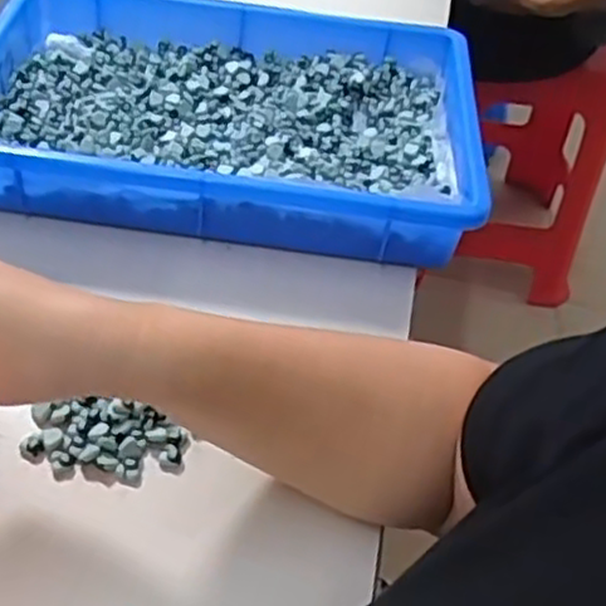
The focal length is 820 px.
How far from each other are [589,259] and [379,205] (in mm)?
1312

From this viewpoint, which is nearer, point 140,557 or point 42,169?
point 140,557

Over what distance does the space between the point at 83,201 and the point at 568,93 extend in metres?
1.131

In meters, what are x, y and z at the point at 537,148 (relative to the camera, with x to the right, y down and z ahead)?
(0.539, -0.356, 1.945)

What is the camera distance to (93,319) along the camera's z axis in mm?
341

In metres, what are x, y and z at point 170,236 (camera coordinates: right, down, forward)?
(-0.092, -0.046, 0.560)

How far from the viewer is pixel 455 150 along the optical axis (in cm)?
60.3

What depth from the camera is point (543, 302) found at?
176.5cm

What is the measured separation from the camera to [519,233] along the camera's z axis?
1.651m

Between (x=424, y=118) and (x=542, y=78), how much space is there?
2.752 feet

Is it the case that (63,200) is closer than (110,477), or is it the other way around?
(110,477)

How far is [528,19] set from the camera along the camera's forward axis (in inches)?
50.75

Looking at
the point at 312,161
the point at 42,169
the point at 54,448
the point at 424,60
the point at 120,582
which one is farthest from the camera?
the point at 424,60

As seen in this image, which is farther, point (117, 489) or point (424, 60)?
point (424, 60)

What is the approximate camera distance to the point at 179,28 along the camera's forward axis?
0.690m

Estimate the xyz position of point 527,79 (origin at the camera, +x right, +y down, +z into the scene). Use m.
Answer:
(0.374, -0.374, 1.409)

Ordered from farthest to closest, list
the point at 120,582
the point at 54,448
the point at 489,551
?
the point at 54,448
the point at 120,582
the point at 489,551

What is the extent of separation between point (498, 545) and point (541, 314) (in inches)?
62.24

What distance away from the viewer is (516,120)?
186.8 cm

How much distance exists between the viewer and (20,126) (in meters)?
0.593

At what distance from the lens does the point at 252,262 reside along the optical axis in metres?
0.562

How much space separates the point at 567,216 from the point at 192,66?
1.155 metres

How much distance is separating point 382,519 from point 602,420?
0.180 metres
